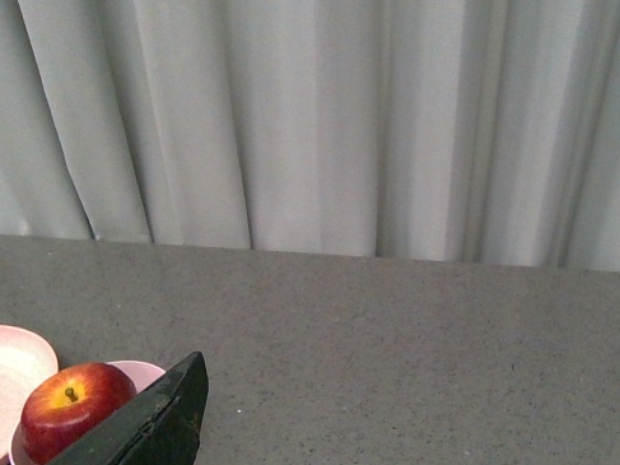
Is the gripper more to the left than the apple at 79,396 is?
Nope.
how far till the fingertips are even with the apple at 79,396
Approx. 0.182 m.
